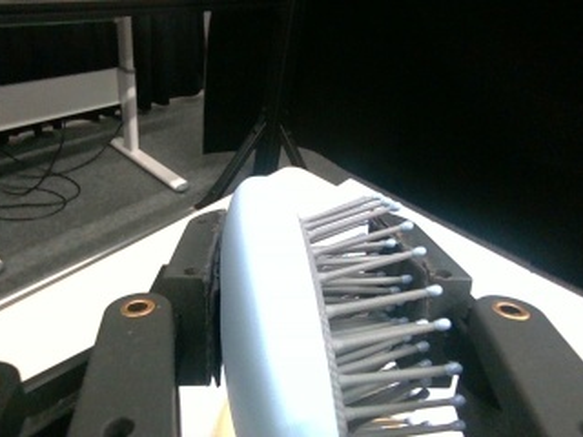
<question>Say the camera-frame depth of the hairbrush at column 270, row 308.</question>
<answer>0.071m</answer>
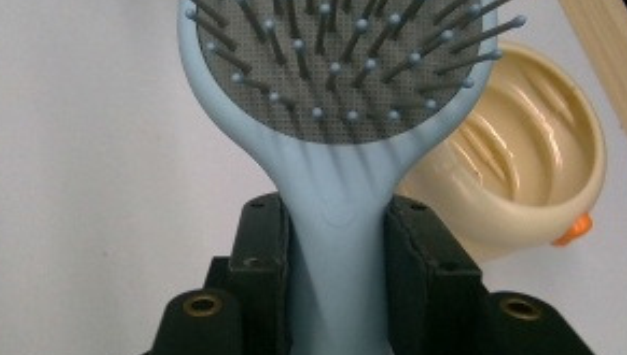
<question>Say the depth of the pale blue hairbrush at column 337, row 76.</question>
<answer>0.086m</answer>
